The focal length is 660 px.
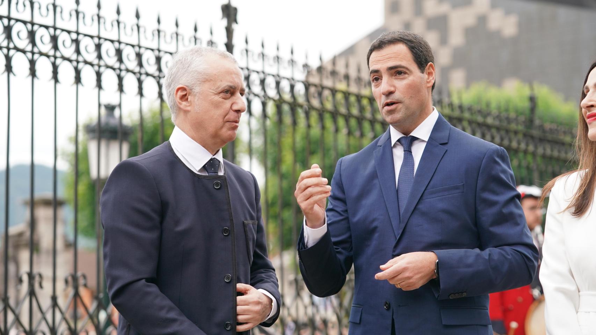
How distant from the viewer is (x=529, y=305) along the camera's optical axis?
555 cm

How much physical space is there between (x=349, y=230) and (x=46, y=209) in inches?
851

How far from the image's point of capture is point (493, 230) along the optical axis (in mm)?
2537

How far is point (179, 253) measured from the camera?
8.01 feet

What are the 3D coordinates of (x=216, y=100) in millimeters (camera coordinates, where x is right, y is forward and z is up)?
(-328, 2645, 271)

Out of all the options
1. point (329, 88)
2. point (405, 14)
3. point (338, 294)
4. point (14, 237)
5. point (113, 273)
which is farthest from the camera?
point (405, 14)

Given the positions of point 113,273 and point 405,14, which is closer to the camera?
point 113,273

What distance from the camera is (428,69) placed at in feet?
9.37

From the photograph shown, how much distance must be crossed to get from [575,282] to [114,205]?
1.68 m

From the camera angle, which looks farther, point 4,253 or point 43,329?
point 43,329

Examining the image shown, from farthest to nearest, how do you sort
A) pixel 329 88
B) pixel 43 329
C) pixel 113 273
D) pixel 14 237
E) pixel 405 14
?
pixel 405 14
pixel 14 237
pixel 43 329
pixel 329 88
pixel 113 273

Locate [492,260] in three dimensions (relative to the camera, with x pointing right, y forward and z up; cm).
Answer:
(73, 247, -35)

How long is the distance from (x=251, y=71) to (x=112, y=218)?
138 inches

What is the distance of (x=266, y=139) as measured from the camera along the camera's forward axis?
5762 mm

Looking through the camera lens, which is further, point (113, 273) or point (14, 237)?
point (14, 237)

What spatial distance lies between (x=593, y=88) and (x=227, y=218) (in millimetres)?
1472

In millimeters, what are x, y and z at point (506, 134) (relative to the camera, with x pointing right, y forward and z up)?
(2510, 7891, 402)

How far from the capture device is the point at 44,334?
15.1ft

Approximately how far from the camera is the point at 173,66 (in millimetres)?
2746

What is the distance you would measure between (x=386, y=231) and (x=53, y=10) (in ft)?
10.9

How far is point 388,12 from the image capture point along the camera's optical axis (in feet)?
143

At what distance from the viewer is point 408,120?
2.77 m

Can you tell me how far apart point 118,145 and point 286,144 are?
56.8 feet
